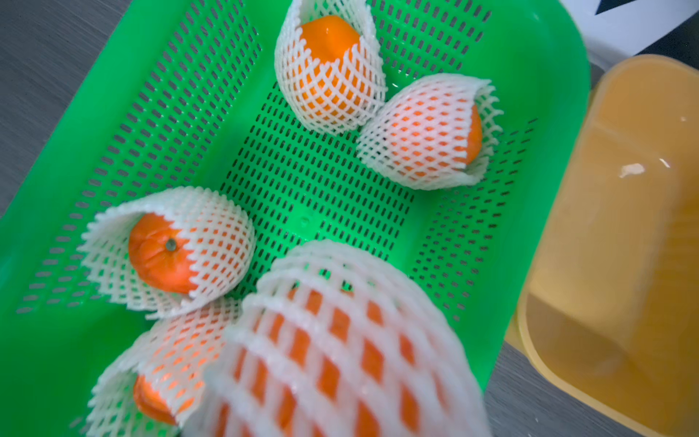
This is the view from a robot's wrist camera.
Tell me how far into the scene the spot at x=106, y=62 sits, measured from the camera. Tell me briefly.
The distance from the camera to the spot at x=106, y=62 is 13.4 cm.
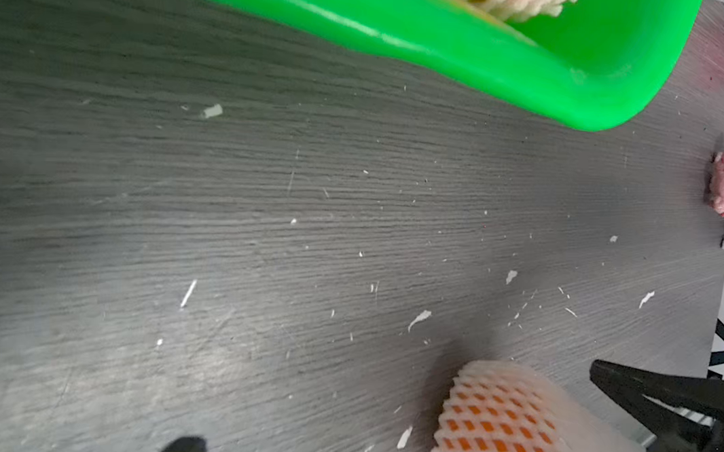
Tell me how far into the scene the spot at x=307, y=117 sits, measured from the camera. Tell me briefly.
The distance from the camera to the spot at x=307, y=117 is 17.2 cm.
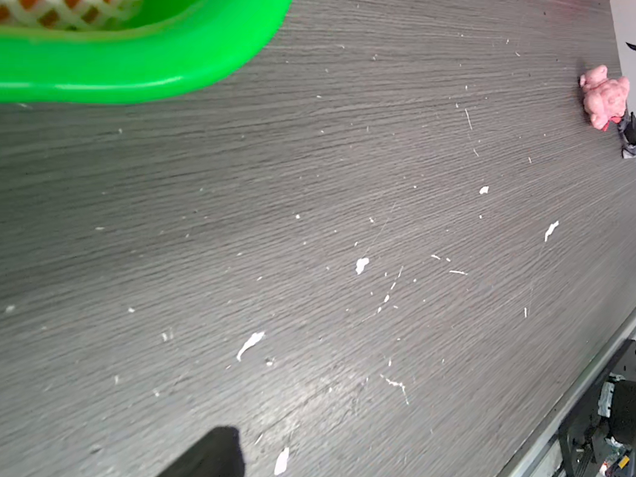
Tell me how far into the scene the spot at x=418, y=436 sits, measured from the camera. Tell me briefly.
The distance from the camera to the spot at x=418, y=436 is 27.0 cm.
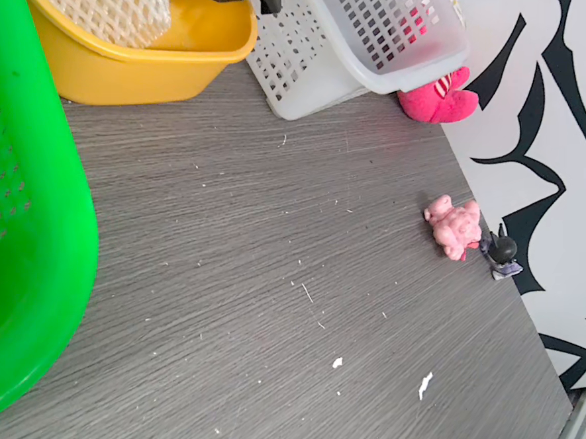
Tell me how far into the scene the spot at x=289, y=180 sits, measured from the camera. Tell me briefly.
The distance from the camera to the spot at x=289, y=180 is 39.8 cm.
